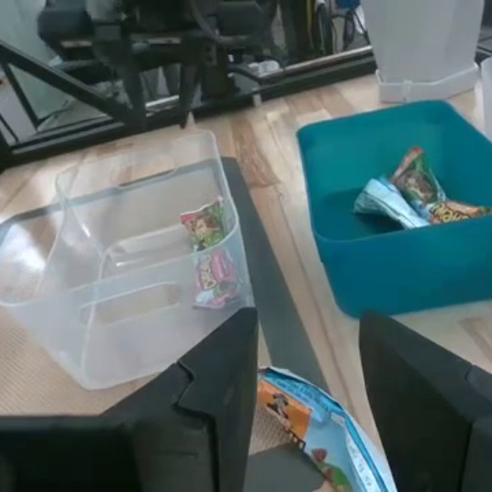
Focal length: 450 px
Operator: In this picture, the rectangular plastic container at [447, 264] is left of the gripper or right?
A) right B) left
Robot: A)
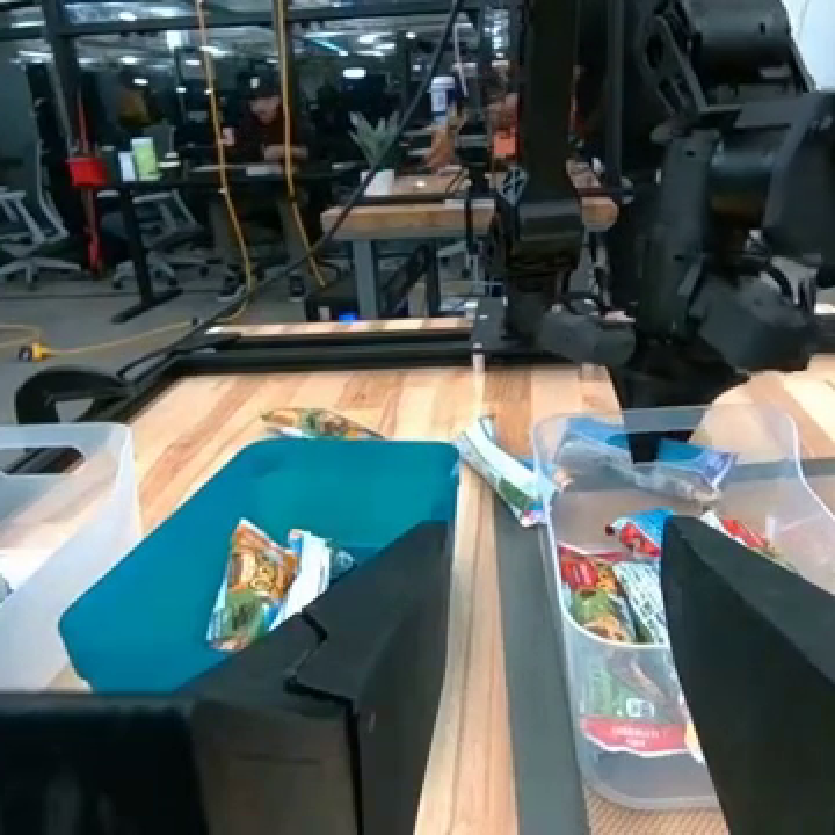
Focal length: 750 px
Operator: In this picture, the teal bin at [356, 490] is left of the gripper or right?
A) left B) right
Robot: A)
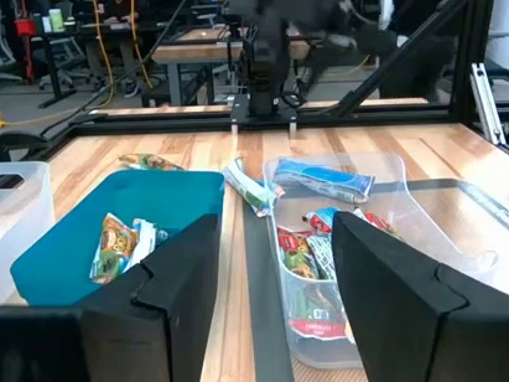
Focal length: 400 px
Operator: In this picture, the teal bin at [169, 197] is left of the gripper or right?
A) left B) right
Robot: A)
